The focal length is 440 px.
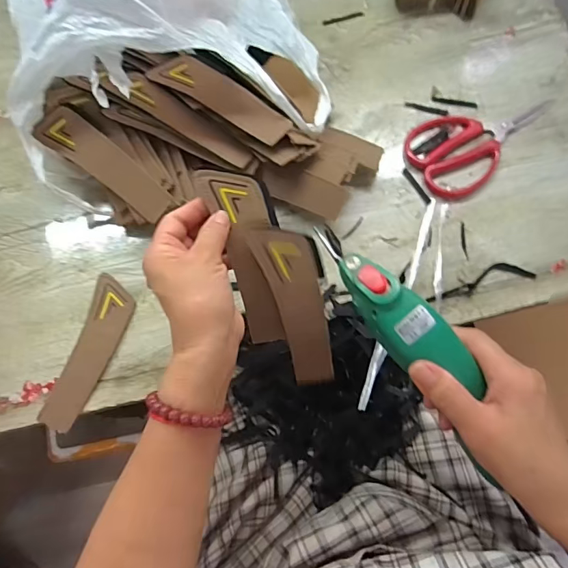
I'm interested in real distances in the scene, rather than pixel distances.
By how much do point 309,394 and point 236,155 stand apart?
0.258m

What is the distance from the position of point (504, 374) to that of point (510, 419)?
2.9 cm

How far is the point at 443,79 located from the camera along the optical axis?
0.544m

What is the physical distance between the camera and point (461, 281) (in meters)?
0.463

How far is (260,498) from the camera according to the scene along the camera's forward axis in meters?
0.403

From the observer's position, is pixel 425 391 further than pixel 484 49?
No

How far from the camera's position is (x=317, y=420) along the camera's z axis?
43.8 centimetres

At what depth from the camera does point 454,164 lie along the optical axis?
0.504m

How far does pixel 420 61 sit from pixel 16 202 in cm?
50.7

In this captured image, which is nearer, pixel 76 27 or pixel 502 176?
pixel 76 27

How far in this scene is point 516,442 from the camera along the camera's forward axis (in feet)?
0.862

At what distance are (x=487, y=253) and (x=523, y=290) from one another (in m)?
0.054

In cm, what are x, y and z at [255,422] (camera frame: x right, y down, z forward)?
(-2.7, 13.8, 43.5)

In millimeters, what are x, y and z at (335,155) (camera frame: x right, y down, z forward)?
(55, -135, 471)

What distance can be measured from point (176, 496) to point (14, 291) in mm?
315

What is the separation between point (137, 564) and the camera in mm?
276

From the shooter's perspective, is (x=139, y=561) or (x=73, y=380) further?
(x=73, y=380)

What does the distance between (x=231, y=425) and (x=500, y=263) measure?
0.330m

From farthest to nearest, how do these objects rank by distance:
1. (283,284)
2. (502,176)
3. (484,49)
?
(484,49)
(502,176)
(283,284)

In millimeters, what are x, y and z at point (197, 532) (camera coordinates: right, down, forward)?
(-60, 174, 304)

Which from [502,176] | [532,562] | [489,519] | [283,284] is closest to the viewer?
[532,562]

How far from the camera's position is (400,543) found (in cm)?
34.8

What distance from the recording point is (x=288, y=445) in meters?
0.436
